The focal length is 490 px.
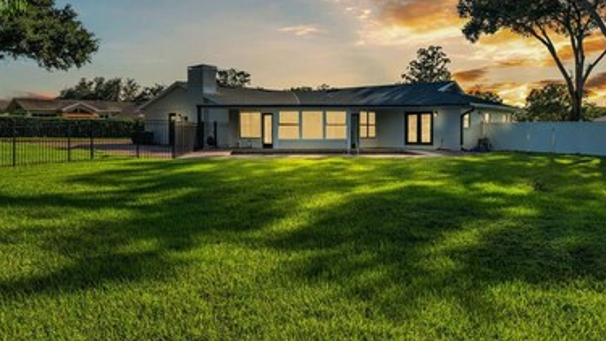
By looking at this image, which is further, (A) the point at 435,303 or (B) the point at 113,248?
(B) the point at 113,248

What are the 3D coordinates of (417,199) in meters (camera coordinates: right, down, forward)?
(2.04, 0.50, 8.90)

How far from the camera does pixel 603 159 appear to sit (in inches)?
779

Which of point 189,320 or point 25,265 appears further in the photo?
point 25,265

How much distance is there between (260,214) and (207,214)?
83cm

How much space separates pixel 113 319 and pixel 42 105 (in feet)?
251

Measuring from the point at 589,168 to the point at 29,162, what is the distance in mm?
18081

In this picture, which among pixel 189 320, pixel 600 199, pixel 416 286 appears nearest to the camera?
pixel 189 320

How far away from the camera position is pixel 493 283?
182 inches

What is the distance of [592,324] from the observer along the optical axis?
12.6 ft

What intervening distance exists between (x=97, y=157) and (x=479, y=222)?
15.6 m

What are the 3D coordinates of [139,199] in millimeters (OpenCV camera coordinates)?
(-2994, 523, 8761)

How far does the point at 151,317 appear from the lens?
12.1 ft

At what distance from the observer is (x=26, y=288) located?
4224mm

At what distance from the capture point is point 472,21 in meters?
31.9

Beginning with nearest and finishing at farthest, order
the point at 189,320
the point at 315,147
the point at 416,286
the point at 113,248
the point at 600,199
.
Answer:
the point at 189,320 < the point at 416,286 < the point at 113,248 < the point at 600,199 < the point at 315,147

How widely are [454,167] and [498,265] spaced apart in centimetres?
1010

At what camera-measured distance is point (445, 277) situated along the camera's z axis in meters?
4.77

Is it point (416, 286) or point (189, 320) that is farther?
point (416, 286)

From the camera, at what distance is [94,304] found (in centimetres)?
389

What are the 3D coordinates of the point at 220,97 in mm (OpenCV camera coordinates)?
(-4683, -4116, 26885)

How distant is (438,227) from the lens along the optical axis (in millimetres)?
6813

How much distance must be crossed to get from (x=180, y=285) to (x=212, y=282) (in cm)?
29
